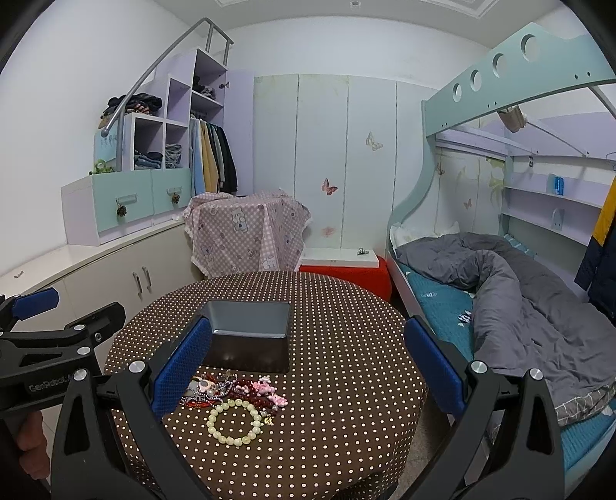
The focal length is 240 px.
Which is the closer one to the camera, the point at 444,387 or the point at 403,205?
the point at 444,387

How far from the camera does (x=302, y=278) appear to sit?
0.606 metres

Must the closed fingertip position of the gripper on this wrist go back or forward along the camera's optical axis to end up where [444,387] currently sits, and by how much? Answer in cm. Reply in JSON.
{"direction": "back", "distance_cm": 6.3}

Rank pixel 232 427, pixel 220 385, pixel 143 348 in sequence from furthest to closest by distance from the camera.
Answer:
1. pixel 143 348
2. pixel 220 385
3. pixel 232 427

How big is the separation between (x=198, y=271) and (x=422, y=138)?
6.099 feet

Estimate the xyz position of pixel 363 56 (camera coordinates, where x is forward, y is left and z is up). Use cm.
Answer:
(140.0, -45.1, 156.6)

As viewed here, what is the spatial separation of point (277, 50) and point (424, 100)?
1269 millimetres

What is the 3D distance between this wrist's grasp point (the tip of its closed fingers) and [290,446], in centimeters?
18.2

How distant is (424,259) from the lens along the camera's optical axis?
133.2 centimetres

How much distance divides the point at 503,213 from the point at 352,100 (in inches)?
63.36

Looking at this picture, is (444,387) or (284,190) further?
(284,190)

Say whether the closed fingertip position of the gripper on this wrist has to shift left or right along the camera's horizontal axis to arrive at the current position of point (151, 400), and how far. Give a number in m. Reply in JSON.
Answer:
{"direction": "left", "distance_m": 0.052}

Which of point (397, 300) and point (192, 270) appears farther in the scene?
point (397, 300)

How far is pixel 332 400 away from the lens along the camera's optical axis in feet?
0.833

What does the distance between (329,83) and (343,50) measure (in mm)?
365

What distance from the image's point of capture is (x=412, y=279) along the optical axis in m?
1.240

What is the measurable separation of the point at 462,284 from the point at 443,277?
0.381 feet

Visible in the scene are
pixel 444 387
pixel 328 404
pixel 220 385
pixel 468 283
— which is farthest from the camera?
pixel 468 283

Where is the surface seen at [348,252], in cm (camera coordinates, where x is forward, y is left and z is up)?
(177.8, -30.9, -0.8)

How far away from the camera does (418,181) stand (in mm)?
1644

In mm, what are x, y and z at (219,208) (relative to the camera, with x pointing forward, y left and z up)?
(1182, 462, 227)

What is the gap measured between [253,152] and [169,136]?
2.302ft

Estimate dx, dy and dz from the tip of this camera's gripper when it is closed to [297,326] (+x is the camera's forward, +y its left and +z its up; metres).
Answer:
(0.284, 0.019, -0.099)

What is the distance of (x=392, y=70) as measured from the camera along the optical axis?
1.410m

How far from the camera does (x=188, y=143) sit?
1.225 meters

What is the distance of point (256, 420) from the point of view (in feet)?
0.721

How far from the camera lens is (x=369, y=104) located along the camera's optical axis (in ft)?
5.041
